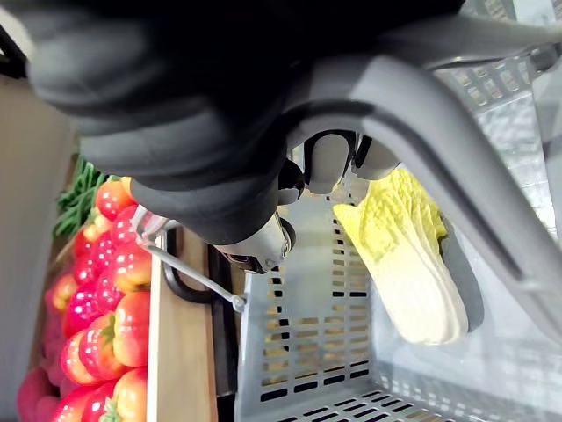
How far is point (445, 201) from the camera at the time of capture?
6.7cm

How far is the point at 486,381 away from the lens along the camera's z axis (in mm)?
255

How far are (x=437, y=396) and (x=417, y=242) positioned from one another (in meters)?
0.169

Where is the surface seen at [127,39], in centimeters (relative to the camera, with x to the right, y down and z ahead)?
(-2.4, -2.9, 4.2)

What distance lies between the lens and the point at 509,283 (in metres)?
0.072

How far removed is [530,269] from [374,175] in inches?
1.98

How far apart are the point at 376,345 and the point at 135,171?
378 millimetres

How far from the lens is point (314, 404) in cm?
30.2

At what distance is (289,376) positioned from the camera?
295 millimetres

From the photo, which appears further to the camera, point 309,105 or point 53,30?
point 309,105

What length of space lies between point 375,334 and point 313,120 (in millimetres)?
362

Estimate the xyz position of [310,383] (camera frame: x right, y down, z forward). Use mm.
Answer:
(43, 190, 308)

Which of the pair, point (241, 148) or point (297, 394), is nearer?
point (241, 148)

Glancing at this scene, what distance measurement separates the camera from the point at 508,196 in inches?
2.44

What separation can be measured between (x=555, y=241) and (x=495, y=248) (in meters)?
0.013

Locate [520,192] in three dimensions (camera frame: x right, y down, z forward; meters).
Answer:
(0.060, -0.007, 0.063)

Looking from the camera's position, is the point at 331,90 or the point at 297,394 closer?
the point at 331,90

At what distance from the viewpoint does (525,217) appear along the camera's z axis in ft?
0.207

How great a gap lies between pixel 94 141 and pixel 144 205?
0.020 meters

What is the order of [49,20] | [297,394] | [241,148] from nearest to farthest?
1. [49,20]
2. [241,148]
3. [297,394]

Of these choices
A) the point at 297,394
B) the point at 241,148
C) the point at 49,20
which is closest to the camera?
the point at 49,20

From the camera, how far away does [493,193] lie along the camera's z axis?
0.062m

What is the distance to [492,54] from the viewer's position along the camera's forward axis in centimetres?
7.9
